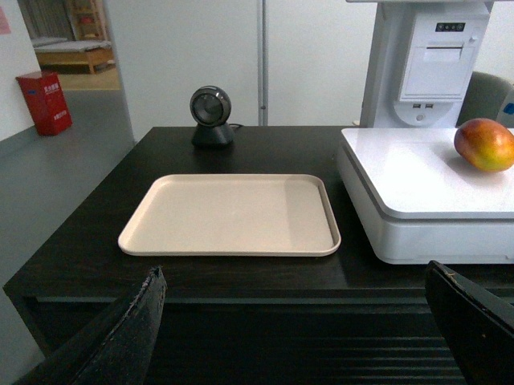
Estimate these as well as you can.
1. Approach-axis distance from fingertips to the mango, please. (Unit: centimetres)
Looks like 31 cm.
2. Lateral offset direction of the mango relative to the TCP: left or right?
I'm going with right.
